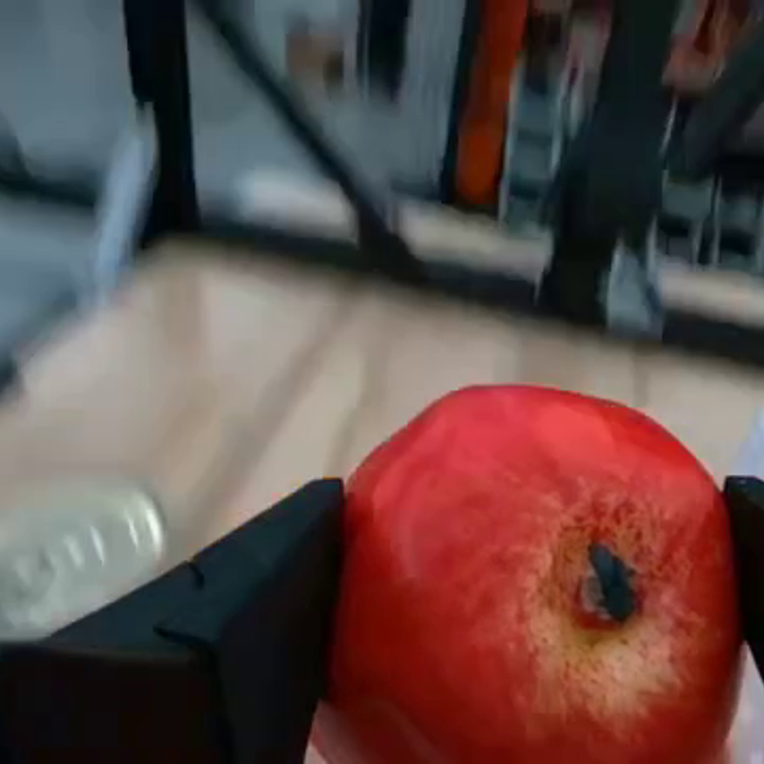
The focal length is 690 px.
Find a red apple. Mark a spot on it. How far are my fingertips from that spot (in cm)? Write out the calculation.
Where the fingertips would meet: at (527, 502), depth: about 10.9 cm
Red apple: at (540, 633), depth: about 7.9 cm
Forward = object depth - fingertip depth = 7.9 - 10.9 = -3.0 cm
Right of the fingertips: about -0.1 cm
Down from the fingertips: about 1.0 cm
Total distance = sqrt(forward^2 + right^2 + down^2) = sqrt((-3.0)^2 + (-0.1)^2 + 1.0^2) = 3.2 cm
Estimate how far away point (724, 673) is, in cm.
8.6
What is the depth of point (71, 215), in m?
0.619
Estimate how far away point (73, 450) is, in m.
0.399
